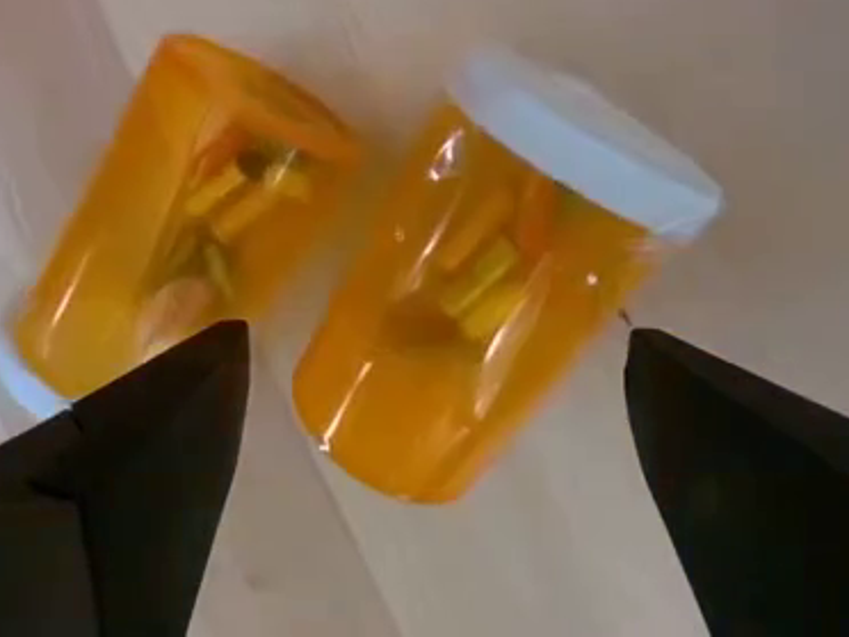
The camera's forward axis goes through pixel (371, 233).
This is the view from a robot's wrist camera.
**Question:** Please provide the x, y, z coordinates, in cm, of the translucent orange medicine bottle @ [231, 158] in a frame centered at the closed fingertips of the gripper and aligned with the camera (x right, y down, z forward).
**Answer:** (-3.5, -3.2, 2.0)

